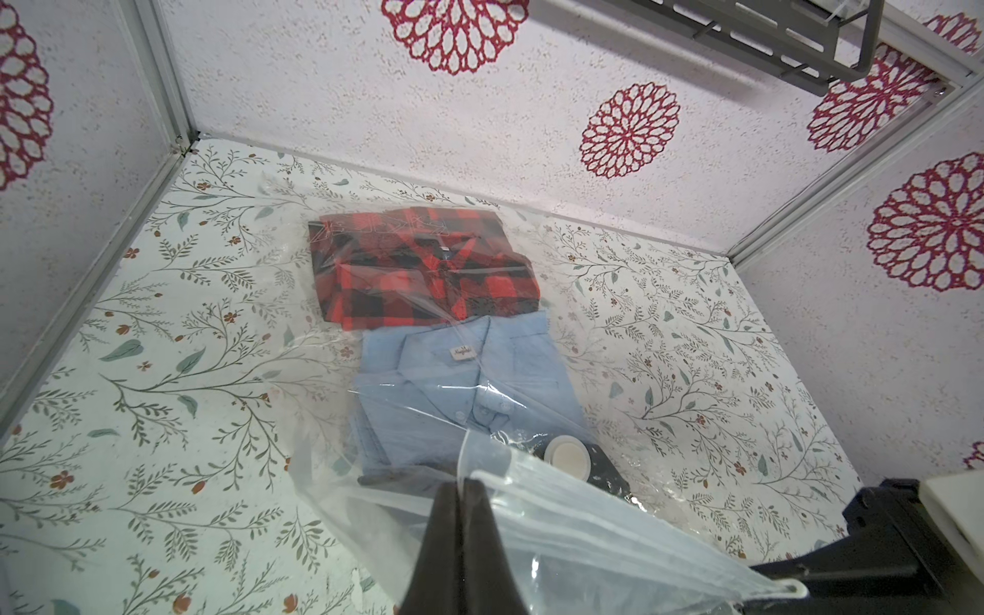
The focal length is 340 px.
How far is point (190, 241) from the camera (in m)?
0.436
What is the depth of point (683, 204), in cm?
74.4
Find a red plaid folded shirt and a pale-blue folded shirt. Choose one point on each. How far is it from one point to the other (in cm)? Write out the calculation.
Red plaid folded shirt: at (426, 272), depth ≈ 50.5 cm
Pale-blue folded shirt: at (467, 383), depth ≈ 42.6 cm
Difference across the image ≈ 14.7 cm
Depth difference = 50.5 - 42.6 = 7.9 cm
Total distance = √(difference across the image² + depth difference²) = √(14.7² + 7.9²) = 16.7 cm
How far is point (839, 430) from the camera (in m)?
0.652
